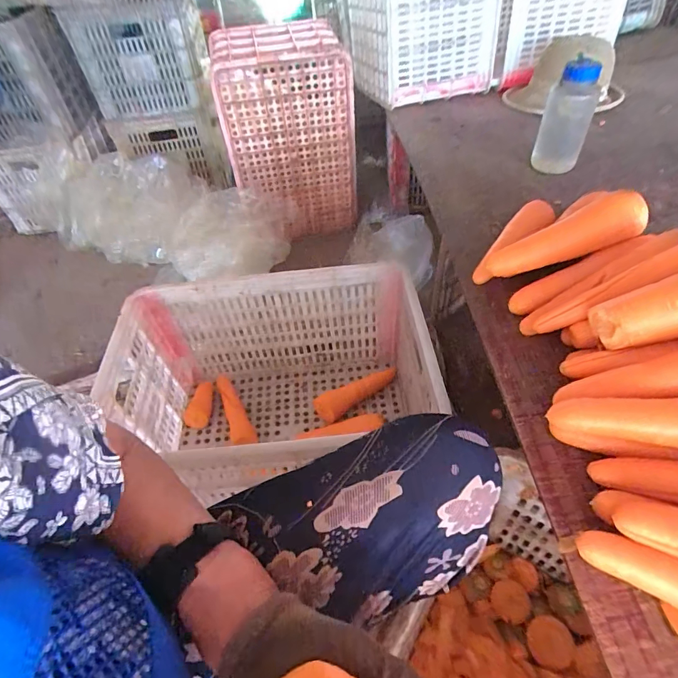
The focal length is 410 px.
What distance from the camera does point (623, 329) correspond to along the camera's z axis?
41.3 cm

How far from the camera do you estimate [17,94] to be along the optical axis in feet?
3.686

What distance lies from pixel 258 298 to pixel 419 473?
52.9cm

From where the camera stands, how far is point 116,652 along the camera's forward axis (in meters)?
0.231

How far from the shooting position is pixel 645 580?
324mm

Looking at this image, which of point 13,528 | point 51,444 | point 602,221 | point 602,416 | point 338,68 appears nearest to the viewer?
point 13,528

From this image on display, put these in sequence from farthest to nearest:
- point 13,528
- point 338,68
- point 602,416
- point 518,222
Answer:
point 338,68 > point 518,222 > point 602,416 > point 13,528

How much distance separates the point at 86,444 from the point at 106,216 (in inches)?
45.78

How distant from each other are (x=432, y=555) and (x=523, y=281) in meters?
0.393

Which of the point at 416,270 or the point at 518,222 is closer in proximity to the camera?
the point at 518,222

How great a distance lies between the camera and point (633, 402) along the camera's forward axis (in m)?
0.379

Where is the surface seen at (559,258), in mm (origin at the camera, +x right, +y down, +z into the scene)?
(292, -106, 543)

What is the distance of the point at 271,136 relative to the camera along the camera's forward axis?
3.519 ft

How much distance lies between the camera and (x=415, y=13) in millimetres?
934

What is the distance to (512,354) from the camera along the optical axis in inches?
20.13

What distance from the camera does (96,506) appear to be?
0.907 ft

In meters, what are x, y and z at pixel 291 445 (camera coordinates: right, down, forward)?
(-0.061, 0.138, 0.530)

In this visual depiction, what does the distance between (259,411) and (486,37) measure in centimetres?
105.0

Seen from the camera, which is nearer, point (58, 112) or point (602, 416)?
point (602, 416)

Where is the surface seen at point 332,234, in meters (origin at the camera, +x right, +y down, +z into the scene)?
(-0.021, -0.340, 1.345)

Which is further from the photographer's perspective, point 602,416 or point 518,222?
point 518,222

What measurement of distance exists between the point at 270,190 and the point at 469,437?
102.9 centimetres

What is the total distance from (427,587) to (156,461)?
10.24 inches
